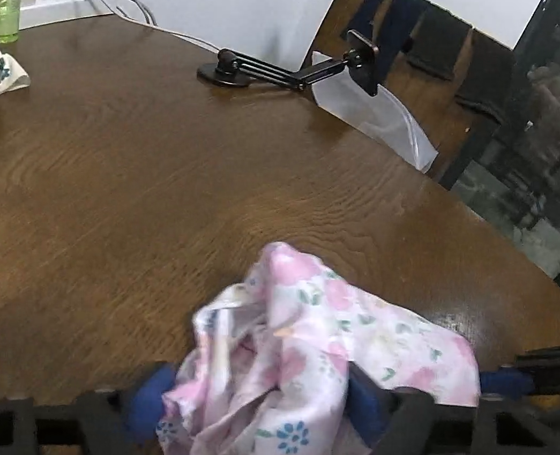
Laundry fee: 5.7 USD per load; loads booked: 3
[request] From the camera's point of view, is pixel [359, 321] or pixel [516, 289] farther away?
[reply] Pixel [516, 289]
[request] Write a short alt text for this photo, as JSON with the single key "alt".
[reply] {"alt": "A crumpled floral cloth at a gripper on a brown wooden table"}
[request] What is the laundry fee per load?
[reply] 5.7 USD
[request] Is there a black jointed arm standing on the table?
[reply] Yes, near the back edge.
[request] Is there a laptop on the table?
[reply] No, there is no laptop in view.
